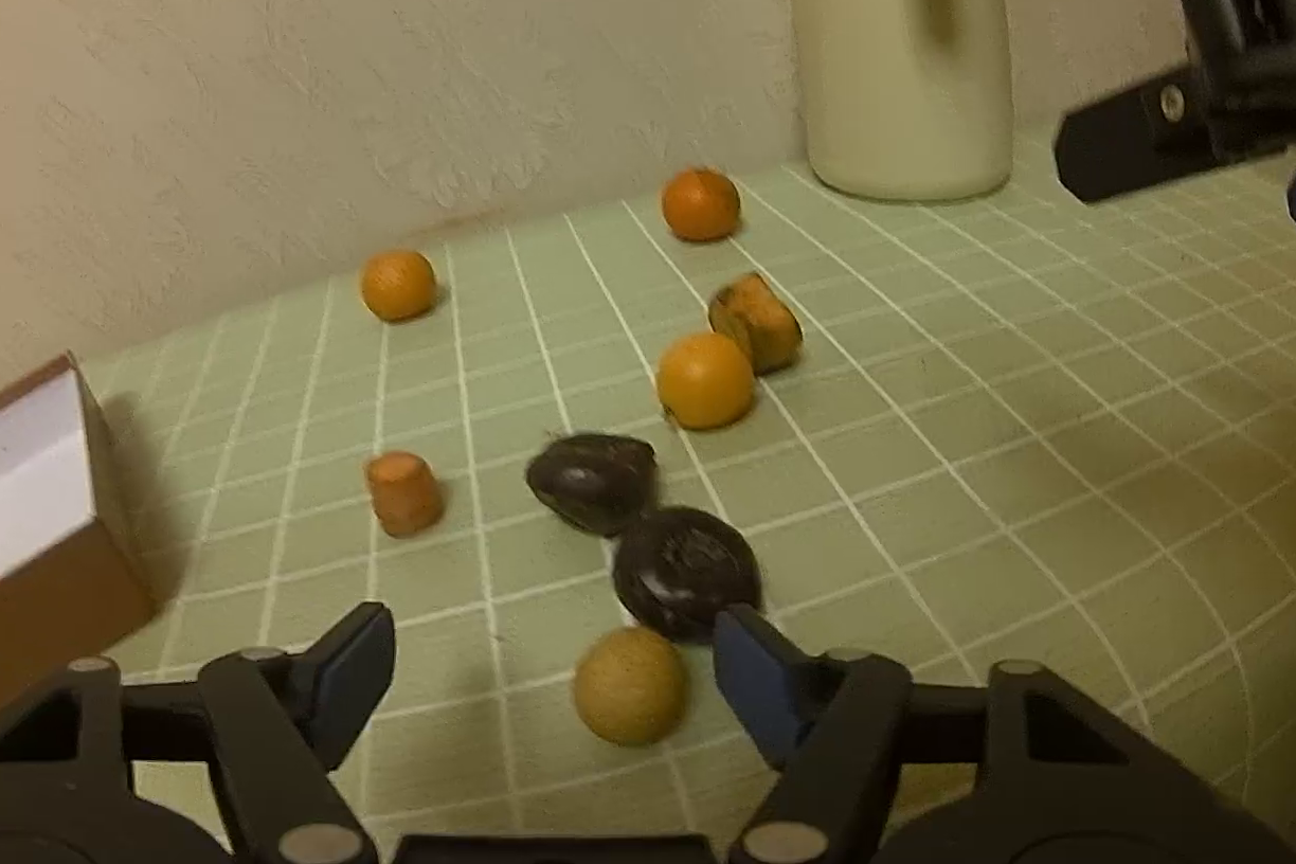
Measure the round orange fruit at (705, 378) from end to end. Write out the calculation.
Real size ~ 3.3 cm
Endpoints: (705, 333), (705, 429)
Size in pixels = 429 - 333 = 96 px
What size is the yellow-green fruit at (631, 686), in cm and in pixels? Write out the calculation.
Real size ~ 2.6 cm
Endpoints: (573, 686), (686, 686)
Size in pixels = 686 - 573 = 113 px
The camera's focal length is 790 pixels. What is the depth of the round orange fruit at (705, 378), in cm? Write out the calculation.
Depth = focal length * real size / size in pixels = 790 * 3.3 / 96 = 27.2 cm
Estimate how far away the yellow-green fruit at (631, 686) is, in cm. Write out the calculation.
Depth = focal length * real size / size in pixels = 790 * 2.6 / 113 = 18.2 cm
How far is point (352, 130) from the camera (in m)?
0.465
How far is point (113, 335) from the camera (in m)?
0.502
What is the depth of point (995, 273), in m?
0.326
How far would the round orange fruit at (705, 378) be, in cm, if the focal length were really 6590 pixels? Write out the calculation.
Depth = focal length * real size / size in pixels = 6590 * 3.3 / 96 = 226.5 cm
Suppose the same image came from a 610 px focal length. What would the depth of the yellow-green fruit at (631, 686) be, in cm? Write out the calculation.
Depth = focal length * real size / size in pixels = 610 * 2.6 / 113 = 14.0 cm
